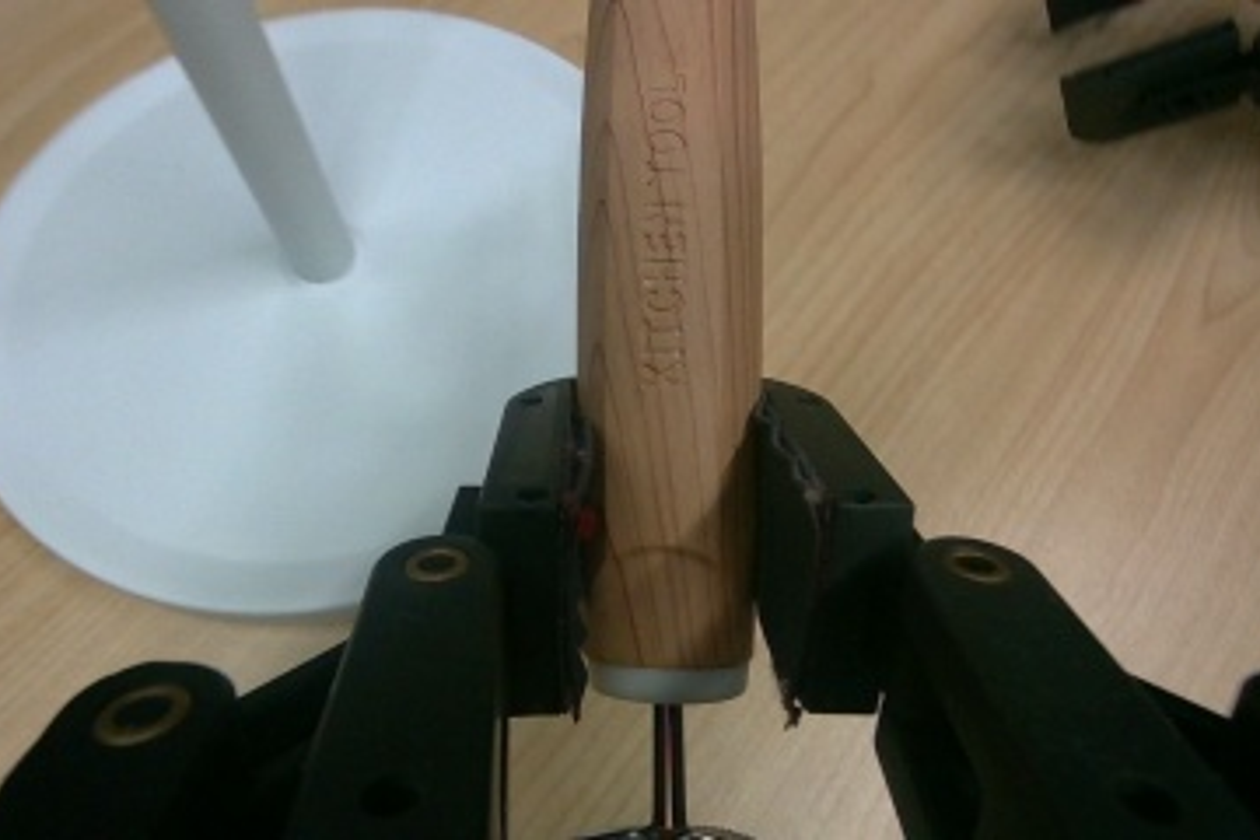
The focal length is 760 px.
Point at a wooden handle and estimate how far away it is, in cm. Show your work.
Location: (670, 131)
Opposite edges: (579, 351), (757, 351)
Size in the image = 757 − 579 = 178 px
True size ≈ 2.3 cm
Depth = focal length × true size / size in the image = 760 × 2.3 / 178 = 9.8 cm
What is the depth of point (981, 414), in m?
0.21
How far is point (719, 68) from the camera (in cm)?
9.9
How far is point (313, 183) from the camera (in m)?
0.20
